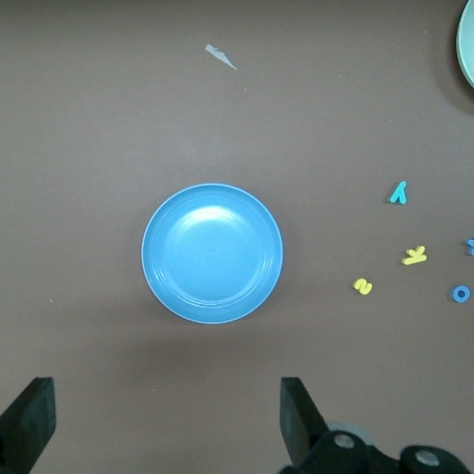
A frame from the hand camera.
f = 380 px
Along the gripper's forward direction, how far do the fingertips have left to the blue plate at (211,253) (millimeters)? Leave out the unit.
390
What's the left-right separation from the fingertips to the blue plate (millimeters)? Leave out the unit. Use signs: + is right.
+37
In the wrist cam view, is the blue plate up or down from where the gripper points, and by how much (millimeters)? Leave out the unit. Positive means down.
-11
